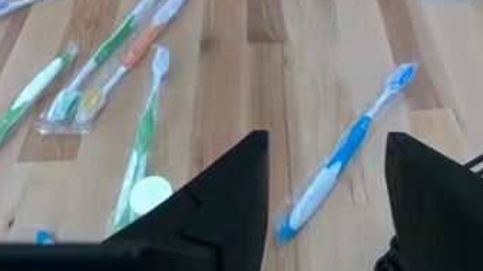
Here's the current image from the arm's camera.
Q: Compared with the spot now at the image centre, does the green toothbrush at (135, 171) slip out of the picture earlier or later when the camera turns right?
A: earlier
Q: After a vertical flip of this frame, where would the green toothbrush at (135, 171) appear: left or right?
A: left
